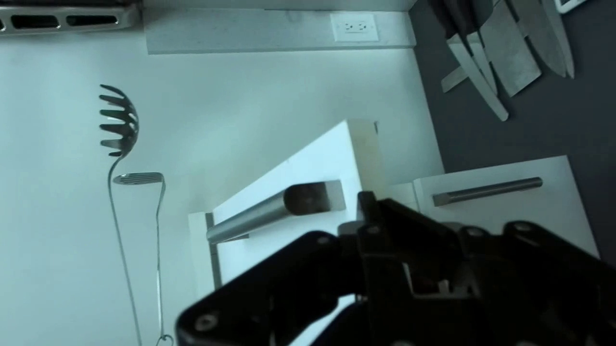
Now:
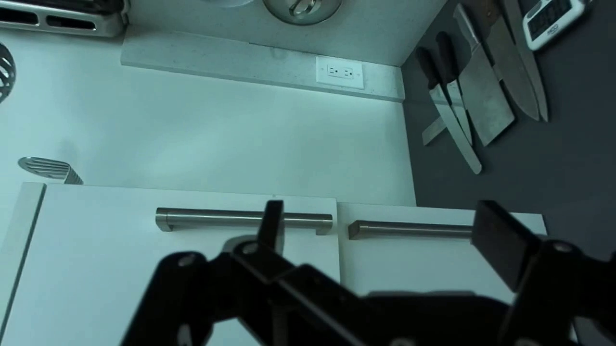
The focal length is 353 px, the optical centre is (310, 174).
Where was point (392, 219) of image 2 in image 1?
[464, 183]
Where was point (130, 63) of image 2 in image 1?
[157, 52]
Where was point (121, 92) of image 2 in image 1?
[157, 84]
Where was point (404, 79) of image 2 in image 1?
[412, 24]
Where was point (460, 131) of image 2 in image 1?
[484, 81]
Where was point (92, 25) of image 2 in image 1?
[114, 18]
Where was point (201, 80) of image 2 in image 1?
[228, 57]
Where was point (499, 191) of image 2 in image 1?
[526, 135]
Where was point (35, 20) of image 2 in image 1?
[56, 23]
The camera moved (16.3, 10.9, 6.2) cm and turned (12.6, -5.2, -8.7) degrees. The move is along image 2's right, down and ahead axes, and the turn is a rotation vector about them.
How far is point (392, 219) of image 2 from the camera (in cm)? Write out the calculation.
Same point in image 1: (464, 183)
Lens distortion: small
Without the rotation = (464, 183) rotated by (-12.6, 5.2, 8.7) degrees = (501, 293)
Disparity in x = 501 - 392 = 109 px
Pixels from centre = 501 - 310 = 191 px
Depth = (focal length * move right - pixels from centre * move ahead) / disparity = (353 * 16.3 - 191 * 6.2) / 109 = (5753.9 - 1184.2) / 109 = 4569.7 / 109 = 41.9 cm
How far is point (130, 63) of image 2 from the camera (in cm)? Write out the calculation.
Same point in image 1: (157, 52)
Lens distortion: small
Without the rotation = (157, 52) rotated by (-12.6, 5.2, 8.7) degrees = (213, 119)
Disparity in x = 213 - 130 = 83 px
Pixels from centre = 213 - 310 = -97 px
Depth = (focal length * move right - pixels from centre * move ahead) / disparity = (353 * 16.3 - (-97) * 6.2) / 83 = (5753.9 - (-601.4)) / 83 = 6355.3 / 83 = 76.6 cm
